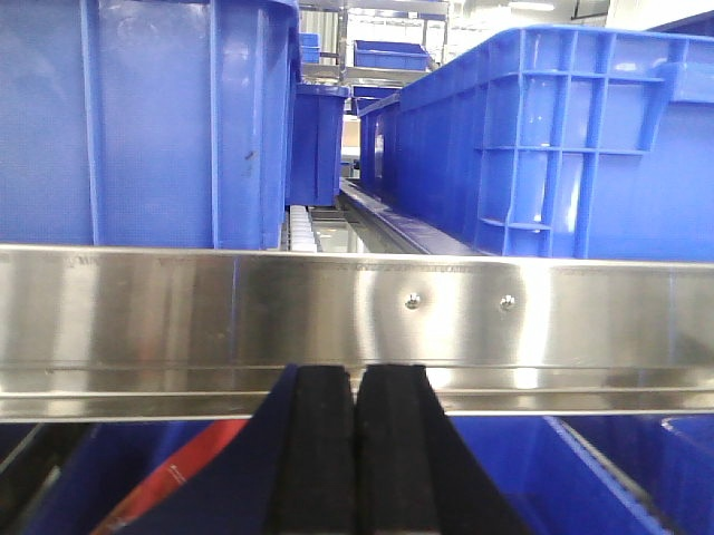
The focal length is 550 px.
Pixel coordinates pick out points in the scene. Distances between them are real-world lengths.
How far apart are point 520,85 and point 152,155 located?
24.3 centimetres

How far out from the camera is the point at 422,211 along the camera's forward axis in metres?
0.64

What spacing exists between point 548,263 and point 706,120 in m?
0.17

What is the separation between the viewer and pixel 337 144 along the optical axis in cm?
88.0

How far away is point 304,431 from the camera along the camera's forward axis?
0.299 feet

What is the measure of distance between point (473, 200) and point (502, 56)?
126 millimetres

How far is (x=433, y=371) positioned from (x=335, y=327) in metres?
0.07

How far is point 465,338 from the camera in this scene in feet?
1.10

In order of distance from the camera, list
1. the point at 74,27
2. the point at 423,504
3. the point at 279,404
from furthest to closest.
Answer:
1. the point at 74,27
2. the point at 279,404
3. the point at 423,504

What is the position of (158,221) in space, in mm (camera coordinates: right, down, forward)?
(-109, -13, 328)

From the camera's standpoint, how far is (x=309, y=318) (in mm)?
314

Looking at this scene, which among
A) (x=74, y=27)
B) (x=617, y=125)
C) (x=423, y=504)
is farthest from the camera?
(x=617, y=125)

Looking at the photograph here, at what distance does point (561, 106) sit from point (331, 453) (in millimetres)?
344

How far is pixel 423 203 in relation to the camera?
2.077ft

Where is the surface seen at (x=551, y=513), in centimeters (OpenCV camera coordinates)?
(32.5, 42.1, 86.6)

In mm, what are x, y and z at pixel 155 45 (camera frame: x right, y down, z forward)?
(-103, -109, 307)

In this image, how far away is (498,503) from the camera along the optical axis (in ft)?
0.24

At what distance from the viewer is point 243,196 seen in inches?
13.05

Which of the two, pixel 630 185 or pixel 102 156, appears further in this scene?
pixel 630 185

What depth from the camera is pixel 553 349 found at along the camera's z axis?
1.139 feet

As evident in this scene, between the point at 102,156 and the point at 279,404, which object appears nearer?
the point at 279,404

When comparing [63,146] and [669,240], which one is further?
[669,240]

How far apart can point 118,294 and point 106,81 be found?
4.62 inches
